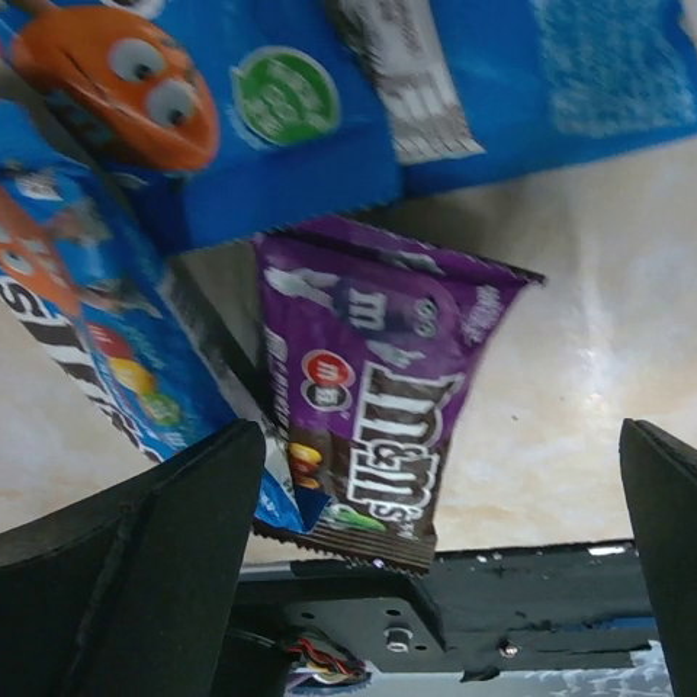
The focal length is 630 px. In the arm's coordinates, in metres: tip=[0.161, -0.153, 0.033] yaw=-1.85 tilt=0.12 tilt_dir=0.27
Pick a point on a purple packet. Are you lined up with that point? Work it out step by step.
Purple packet: pixel (381, 392)
Spot straight below the gripper: (441, 412)
Error right in the picture: about -0.014 m
Error up in the picture: about 0.008 m
Picture right, in the arm's axes = (cos(yaw), sin(yaw)) = (cos(-1.85), sin(-1.85)) = (-0.276, -0.961)
Picture up, in the arm's axes = (-sin(yaw), cos(yaw)) = (0.961, -0.276)
Move = error right * picture right + error up * picture up = -0.014 * (-0.276, -0.961) + 0.008 * (0.961, -0.276) = (0.012, 0.011) m
New position = tip + move = (0.161, -0.153) + (0.012, 0.011) = (0.173, -0.142) m
Length of the move = sqrt(0.012^2 + 0.011^2) = 0.016 m
Lined up (within 0.02 m)? 0.016 < 0.02, so yes
